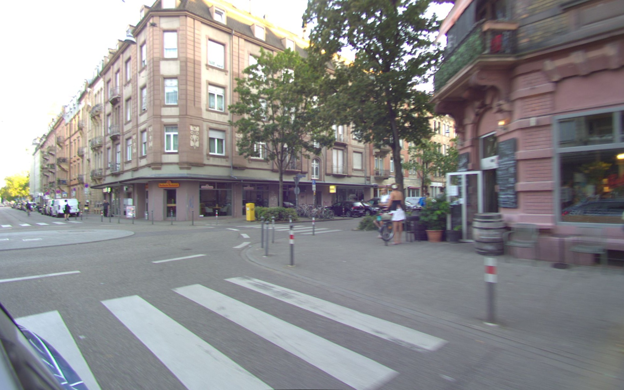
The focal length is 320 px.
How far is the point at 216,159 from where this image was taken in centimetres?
2627

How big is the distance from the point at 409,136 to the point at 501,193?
922cm

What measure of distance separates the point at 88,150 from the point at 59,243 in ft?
123

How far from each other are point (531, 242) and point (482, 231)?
7.59 feet

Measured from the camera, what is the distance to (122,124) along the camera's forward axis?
30.6 meters

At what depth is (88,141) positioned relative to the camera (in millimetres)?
41851

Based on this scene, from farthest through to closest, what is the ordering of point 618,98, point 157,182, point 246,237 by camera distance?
point 157,182 > point 246,237 > point 618,98

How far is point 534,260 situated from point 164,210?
77.5ft

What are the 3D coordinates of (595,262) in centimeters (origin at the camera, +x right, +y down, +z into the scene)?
(565, 131, 635)

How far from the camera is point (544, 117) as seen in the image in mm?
7030

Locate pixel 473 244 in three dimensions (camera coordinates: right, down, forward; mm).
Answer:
(4611, 1377, 8989)

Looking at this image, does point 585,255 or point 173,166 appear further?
point 173,166

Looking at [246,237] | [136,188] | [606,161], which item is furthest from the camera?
[136,188]

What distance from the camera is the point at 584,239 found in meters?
6.48

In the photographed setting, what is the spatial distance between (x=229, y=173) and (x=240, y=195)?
197 centimetres

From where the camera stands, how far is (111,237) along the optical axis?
42.4 feet

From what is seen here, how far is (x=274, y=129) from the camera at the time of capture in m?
21.4

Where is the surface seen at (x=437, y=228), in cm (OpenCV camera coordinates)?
(410, 104, 1016)

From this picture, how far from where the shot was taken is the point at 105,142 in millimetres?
35501

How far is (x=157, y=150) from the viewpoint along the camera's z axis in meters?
24.4

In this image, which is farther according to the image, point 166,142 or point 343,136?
point 343,136

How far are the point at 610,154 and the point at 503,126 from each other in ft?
18.2

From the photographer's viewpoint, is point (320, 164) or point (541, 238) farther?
point (320, 164)
